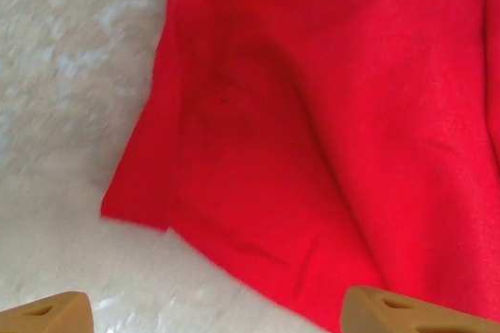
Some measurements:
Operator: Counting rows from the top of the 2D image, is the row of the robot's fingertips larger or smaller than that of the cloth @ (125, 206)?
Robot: larger
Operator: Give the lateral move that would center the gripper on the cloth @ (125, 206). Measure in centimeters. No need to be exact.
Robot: left by 3 centimeters
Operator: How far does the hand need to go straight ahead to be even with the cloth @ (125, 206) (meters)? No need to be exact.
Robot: 0.03 meters
